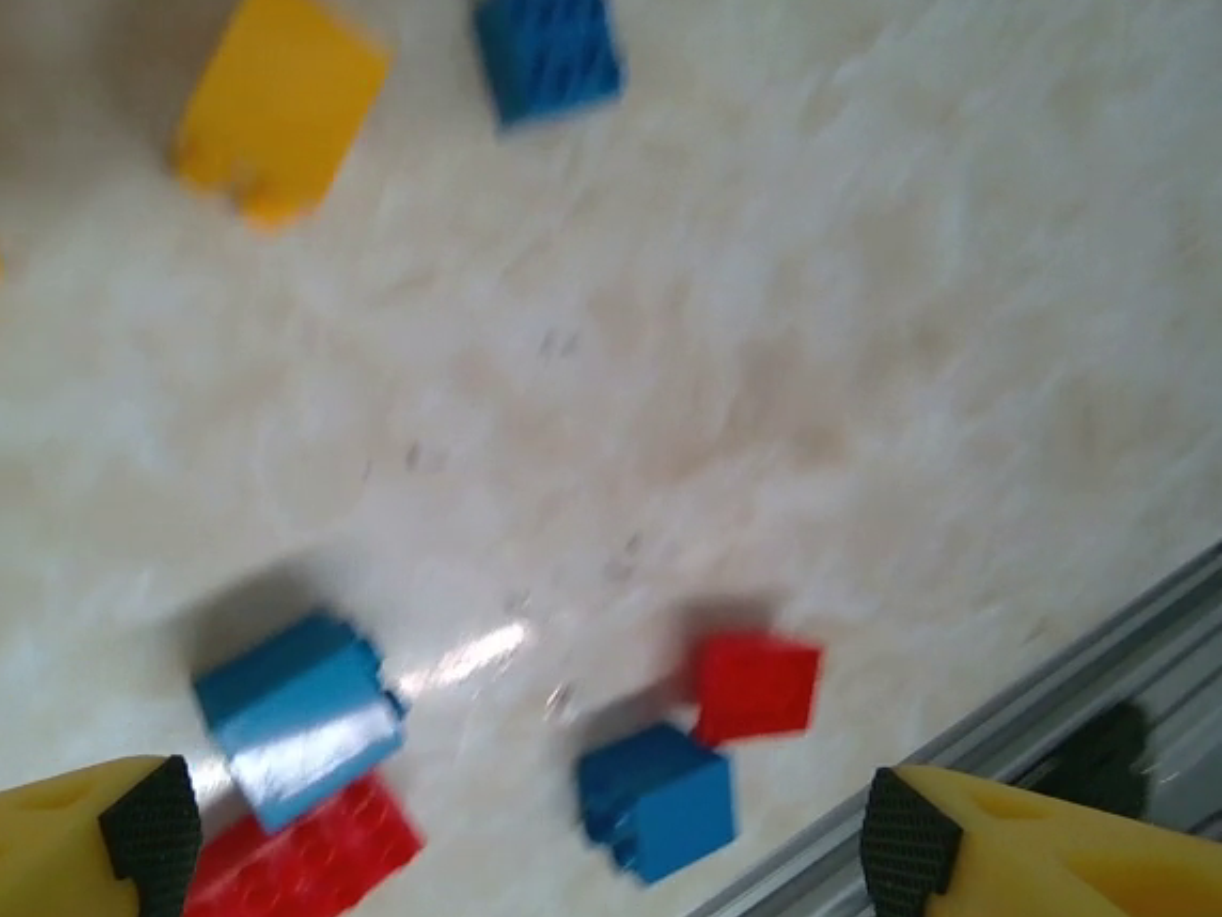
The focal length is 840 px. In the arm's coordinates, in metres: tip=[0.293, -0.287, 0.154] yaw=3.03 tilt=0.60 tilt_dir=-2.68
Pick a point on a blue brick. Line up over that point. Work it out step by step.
Blue brick: pixel (545, 39)
Going straight down, the gripper lands at: (251, 559)
Error right in the image ≈ 0.074 m
Error up in the image ≈ 0.133 m
Image right, in the arm's axes = (cos(yaw), sin(yaw)) = (cos(3.03), sin(3.03)) = (-0.994, 0.111)
Image up, in the arm's axes = (-sin(yaw), cos(yaw)) = (-0.111, -0.994)
Move = error right · image right + error up · image up = 0.074 · (-0.994, 0.111) + 0.133 · (-0.111, -0.994) = (-0.088, -0.124) m
Goal = tip + move = (0.293, -0.287) + (-0.088, -0.124) = (0.205, -0.411) m
Distance to move = √((-0.088)² + (-0.124)²) = 0.152 m
Lined up already (within 0.02 m)? 0.152 ≥ 0.02, so no
